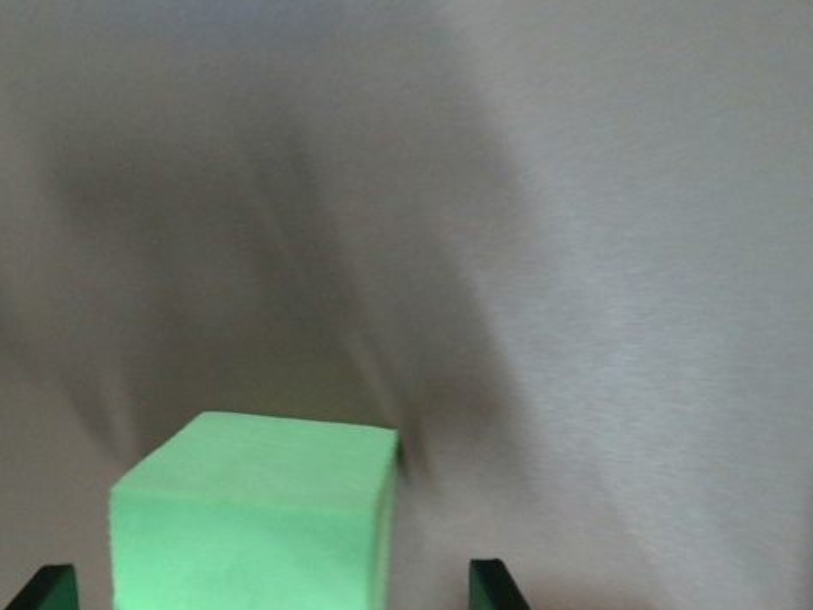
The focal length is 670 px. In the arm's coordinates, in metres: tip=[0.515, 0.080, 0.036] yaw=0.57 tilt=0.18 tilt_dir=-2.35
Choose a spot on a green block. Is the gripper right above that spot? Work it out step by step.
Green block: pixel (251, 588)
Spot straight below the gripper: (276, 569)
Error right in the image ≈ 0.001 m
Error up in the image ≈ 0.010 m (measured parallel to the ground, though from here the point appears below the landing spot)
Image right, in the arm's axes = (cos(yaw), sin(yaw)) = (cos(0.57), sin(0.57)) = (0.842, 0.540)
Image up, in the arm's axes = (-sin(yaw), cos(yaw)) = (-0.540, 0.842)
Move = error right * image right + error up * image up = 0.001 * (0.842, 0.540) + 0.010 * (-0.540, 0.842) = (-0.005, 0.009) m
New position = tip + move = (0.515, 0.080) + (-0.005, 0.009) = (0.510, 0.089) m
Distance to move = sqrt((-0.005)^2 + 0.009^2) = 0.010 m
Lined up (within 0.02 m)? 0.010 < 0.02, so yes
